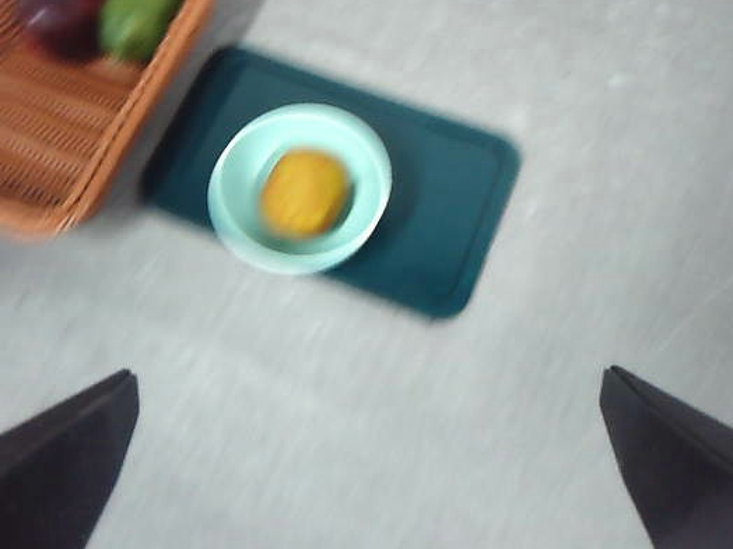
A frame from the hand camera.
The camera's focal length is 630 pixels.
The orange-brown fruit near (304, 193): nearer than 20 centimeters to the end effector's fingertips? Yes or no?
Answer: no
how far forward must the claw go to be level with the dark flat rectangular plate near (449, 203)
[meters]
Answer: 0.356 meters
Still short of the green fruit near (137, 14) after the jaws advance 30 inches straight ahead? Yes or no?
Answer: no
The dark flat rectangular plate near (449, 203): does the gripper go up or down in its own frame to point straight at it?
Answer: down
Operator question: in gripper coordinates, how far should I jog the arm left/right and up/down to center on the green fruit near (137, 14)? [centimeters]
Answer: left 17.4 centimeters, up 5.6 centimeters
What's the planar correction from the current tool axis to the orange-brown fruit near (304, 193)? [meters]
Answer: left 0.046 meters, down 0.059 meters
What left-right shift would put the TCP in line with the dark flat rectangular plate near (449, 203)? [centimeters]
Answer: right 6.2 centimeters
